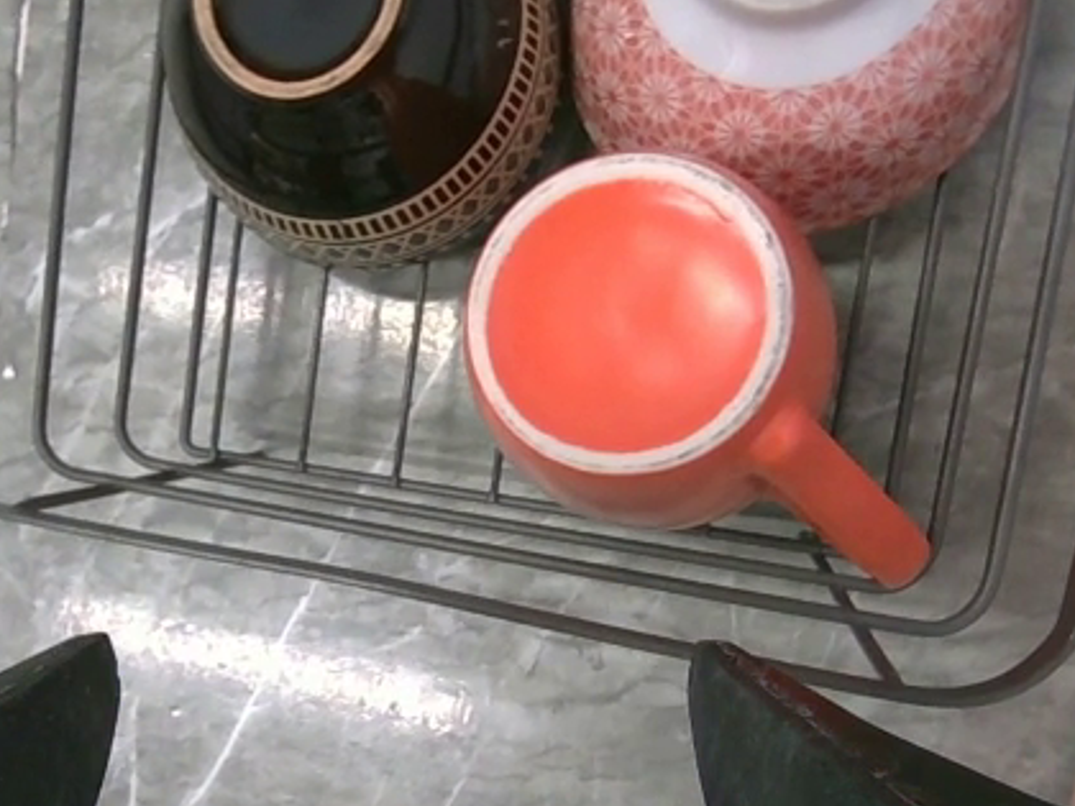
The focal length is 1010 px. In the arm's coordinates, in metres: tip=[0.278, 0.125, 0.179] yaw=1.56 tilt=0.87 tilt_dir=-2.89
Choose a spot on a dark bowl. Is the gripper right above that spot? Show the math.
Dark bowl: at (364, 75)
Going straight down, the gripper lands at: (580, 571)
Gap right in the image ≈ -0.037 m
Gap up in the image ≈ 0.122 m
Image right, in the arm's axes = (cos(yaw), sin(yaw)) = (cos(1.56), sin(1.56)) = (0.011, 1.000)
Image up, in the arm's axes = (-sin(yaw), cos(yaw)) = (-1.000, 0.011)
Move = gap right × image right + gap up × image up = -0.037 × (0.011, 1.000) + 0.122 × (-1.000, 0.011) = (-0.122, -0.036) m
Goal = tip + move = (0.278, 0.125) + (-0.122, -0.036) = (0.156, 0.089) m
Distance to move = √((-0.122)² + (-0.036)²) = 0.127 m
Lined up (within 0.02 m)? 0.127 ≥ 0.02, so no
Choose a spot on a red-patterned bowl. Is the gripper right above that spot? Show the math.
Red-patterned bowl: at (830, 62)
Going straight down, the gripper lands at: (580, 571)
Gap right in the image ≈ 0.065 m
Gap up in the image ≈ 0.119 m
Image right, in the arm's axes = (cos(yaw), sin(yaw)) = (cos(1.56), sin(1.56)) = (0.011, 1.000)
Image up, in the arm's axes = (-sin(yaw), cos(yaw)) = (-1.000, 0.011)
Move = gap right × image right + gap up × image up = 0.065 × (0.011, 1.000) + 0.119 × (-1.000, 0.011) = (-0.118, 0.066) m
Goal = tip + move = (0.278, 0.125) + (-0.118, 0.066) = (0.160, 0.191) m
Distance to move = √((-0.118)² + 0.066²) = 0.135 m
Lined up (within 0.02 m)? 0.135 ≥ 0.02, so no
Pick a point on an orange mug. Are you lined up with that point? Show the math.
Orange mug: at (648, 310)
Going straight down, the gripper lands at: (580, 571)
Gap right in the image ≈ 0.032 m
Gap up in the image ≈ 0.056 m
Image right, in the arm's axes = (cos(yaw), sin(yaw)) = (cos(1.56), sin(1.56)) = (0.011, 1.000)
Image up, in the arm's axes = (-sin(yaw), cos(yaw)) = (-1.000, 0.011)
Move = gap right × image right + gap up × image up = 0.032 × (0.011, 1.000) + 0.056 × (-1.000, 0.011) = (-0.056, 0.033) m
Goal = tip + move = (0.278, 0.125) + (-0.056, 0.033) = (0.222, 0.158) m
Distance to move = √((-0.056)² + 0.033²) = 0.065 m
Lined up (within 0.02 m)? 0.065 ≥ 0.02, so no
